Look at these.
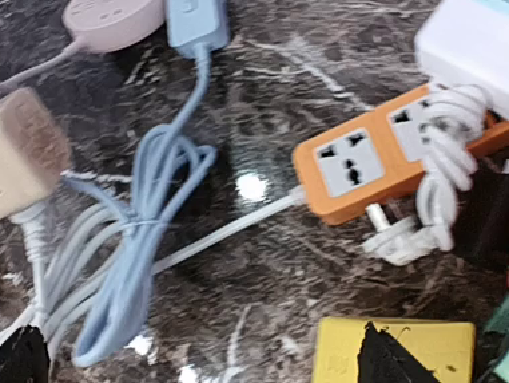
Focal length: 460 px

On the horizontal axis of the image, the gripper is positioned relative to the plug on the right.
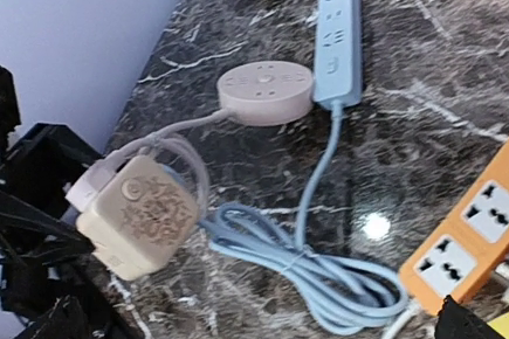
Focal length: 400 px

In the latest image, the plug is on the right.
